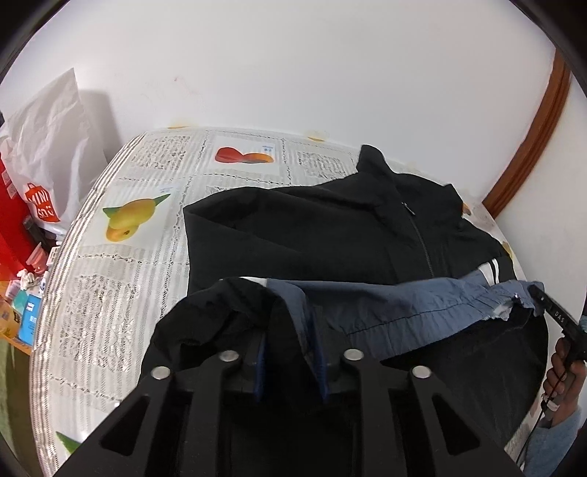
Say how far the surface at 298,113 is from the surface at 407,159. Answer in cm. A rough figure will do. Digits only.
26

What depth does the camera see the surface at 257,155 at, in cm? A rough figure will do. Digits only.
29

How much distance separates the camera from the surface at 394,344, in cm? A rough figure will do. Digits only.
15

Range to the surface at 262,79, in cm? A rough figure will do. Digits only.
27

